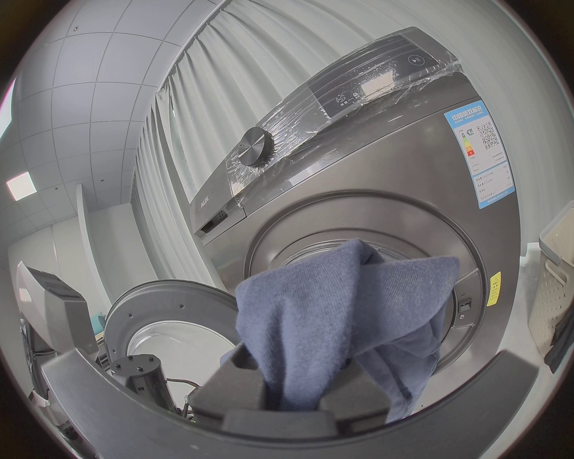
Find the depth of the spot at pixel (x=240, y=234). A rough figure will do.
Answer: Maybe 289 mm.
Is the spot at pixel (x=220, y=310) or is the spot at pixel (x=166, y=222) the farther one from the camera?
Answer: I'd go with the spot at pixel (x=166, y=222).
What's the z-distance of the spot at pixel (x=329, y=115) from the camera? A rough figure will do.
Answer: The spot at pixel (x=329, y=115) sits about 148 mm away.
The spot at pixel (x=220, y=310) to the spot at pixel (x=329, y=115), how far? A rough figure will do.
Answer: My estimate is 379 mm.
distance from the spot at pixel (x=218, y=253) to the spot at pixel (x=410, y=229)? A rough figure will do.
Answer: approx 377 mm
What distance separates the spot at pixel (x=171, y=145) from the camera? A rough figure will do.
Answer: 1166 mm, roughly.
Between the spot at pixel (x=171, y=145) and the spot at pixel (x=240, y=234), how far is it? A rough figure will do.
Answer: It comes to 1579 mm.
